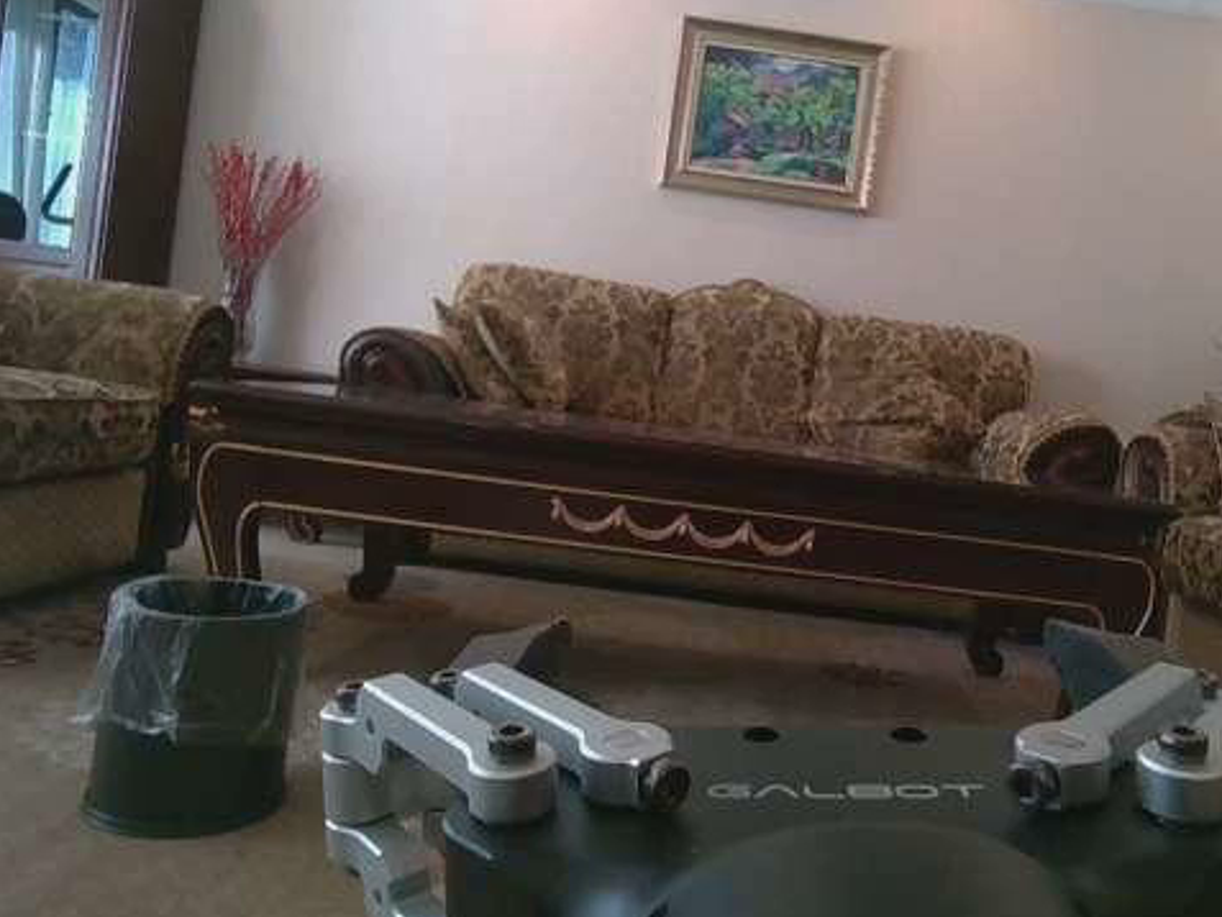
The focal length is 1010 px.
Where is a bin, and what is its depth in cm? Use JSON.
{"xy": [190, 697], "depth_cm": 114.3}
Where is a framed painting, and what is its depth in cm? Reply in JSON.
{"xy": [777, 113], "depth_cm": 378.0}
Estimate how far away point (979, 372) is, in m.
3.488
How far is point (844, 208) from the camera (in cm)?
379.2
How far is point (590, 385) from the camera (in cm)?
340.7
